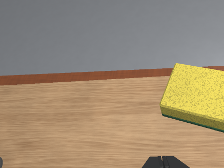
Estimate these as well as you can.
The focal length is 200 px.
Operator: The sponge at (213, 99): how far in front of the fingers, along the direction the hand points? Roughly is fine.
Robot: 0.10 m
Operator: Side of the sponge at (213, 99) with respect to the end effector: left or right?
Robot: Right
